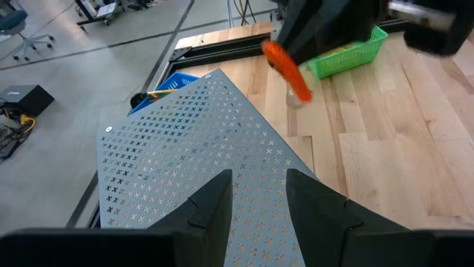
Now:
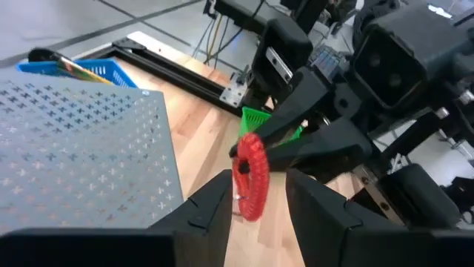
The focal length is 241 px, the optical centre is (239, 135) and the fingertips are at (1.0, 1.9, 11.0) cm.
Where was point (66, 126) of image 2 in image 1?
[178, 135]
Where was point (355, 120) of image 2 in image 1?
out of view
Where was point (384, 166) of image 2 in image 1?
out of view
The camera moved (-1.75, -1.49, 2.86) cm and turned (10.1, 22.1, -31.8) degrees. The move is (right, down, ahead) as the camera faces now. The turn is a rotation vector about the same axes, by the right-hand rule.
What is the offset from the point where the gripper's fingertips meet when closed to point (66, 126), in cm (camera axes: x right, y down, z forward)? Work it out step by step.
In image 1: (178, 135)
Lens distortion: small
Without the rotation = (178, 135) rotated by (-10.1, -22.1, 31.8) degrees = (66, 112)
Disparity in y = 112 - 126 = -14 px
Pixels from centre = 112 - 135 = -23 px
Depth = (focal length * move down - pixels from centre * move ahead) / disparity = (241 * (-1.49) - (-23) * 2.86) / (-14) = (-359.09 - (-65.78)) / (-14) = -293.31 / (-14) = 21.0 cm
Right of the camera ≈ -15.3 cm
Down from the camera ≈ -0.8 cm
From the fingertips = (right, down, depth) - fingertips = (-15.3, -0.8, 21.0) - (1.0, 1.9, 11.0) = (-16.3, -2.7, 10.0) cm
If I closed now, would that point be between the fingertips? no
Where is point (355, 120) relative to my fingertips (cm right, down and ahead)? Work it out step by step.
In image 1: out of view, so can't triangulate
Estimated depth ≈ 15.7 cm
Right of the camera = (x - centre x) * depth / focal length = (355 - 239) * 15.7 / 241 = 7.6 cm
Down from the camera = (y - centre y) * depth / focal length = (120 - 135) * 15.7 / 241 = -1.0 cm
From the fingertips = (right, down, depth) - fingertips = (7.6, -1.0, 15.7) - (1.0, 1.9, 11.0) = (6.6, -2.9, 4.7) cm
If I closed now, would that point be between the fingertips? no
